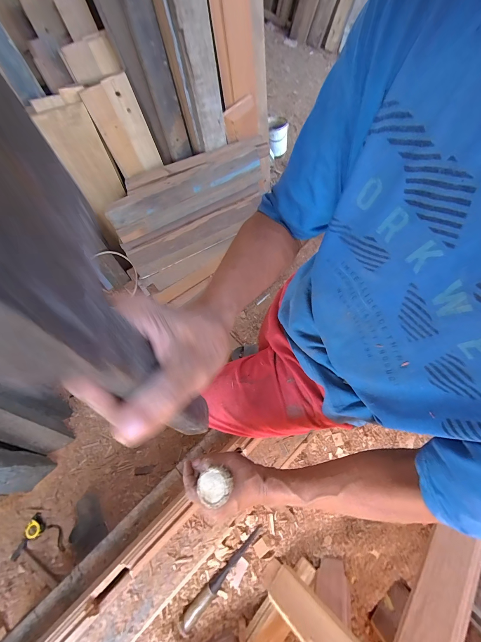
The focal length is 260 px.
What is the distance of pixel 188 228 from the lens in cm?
113.5

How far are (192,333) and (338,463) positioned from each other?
330mm

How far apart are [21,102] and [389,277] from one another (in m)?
1.353

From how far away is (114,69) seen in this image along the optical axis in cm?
98.2

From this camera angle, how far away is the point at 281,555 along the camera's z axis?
74.3 cm

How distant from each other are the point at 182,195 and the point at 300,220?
0.914 metres

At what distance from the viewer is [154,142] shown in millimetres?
1205

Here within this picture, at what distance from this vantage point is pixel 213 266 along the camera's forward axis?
1275 millimetres

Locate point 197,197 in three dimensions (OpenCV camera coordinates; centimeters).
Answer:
(-18.1, -52.4, 110.0)

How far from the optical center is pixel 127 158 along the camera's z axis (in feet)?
3.870

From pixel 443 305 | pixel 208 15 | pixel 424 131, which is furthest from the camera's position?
pixel 208 15

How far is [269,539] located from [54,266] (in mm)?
1510

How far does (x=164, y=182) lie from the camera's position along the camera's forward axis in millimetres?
1091

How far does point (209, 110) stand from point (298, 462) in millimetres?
1452

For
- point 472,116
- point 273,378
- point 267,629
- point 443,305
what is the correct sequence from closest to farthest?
point 472,116
point 443,305
point 273,378
point 267,629

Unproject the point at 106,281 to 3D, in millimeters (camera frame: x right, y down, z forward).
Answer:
(-723, -212, 1396)

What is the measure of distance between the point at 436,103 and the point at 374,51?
63 millimetres

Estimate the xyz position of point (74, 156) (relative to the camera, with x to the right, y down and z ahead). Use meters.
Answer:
(-0.668, -0.662, 1.047)

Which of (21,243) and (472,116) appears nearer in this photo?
(472,116)

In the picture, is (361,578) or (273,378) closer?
(273,378)

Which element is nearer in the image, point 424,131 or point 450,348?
point 424,131

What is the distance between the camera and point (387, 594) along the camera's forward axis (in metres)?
0.690

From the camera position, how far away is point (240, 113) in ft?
4.206
